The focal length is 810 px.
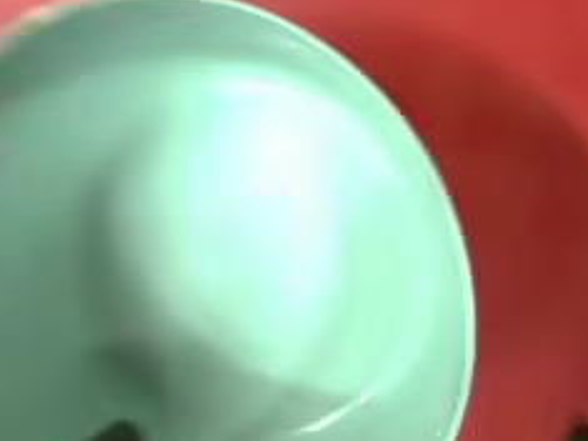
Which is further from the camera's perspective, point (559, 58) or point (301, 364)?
point (301, 364)

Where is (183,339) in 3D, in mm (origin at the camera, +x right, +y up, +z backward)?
(-26, -28, -201)

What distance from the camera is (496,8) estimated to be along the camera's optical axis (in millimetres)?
173

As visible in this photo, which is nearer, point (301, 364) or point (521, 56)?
point (521, 56)

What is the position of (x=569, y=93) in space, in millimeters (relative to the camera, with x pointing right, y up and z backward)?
(60, 27, -171)

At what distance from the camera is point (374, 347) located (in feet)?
0.616

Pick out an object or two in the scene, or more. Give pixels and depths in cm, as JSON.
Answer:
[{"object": "pale green bowl", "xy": [173, 279], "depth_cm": 19.9}]

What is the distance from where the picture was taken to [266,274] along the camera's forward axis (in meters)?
0.194

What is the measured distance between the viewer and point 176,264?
0.652 ft

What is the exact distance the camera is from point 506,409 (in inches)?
7.30

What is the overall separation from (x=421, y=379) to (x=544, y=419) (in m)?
0.030

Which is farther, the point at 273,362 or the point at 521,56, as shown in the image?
the point at 273,362

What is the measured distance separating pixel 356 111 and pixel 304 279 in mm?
42

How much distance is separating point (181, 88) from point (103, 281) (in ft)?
0.164

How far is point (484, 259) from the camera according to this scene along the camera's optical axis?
0.596 feet

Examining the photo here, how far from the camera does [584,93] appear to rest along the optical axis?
0.170 meters

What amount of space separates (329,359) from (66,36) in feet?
0.302

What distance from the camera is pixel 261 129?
188 mm
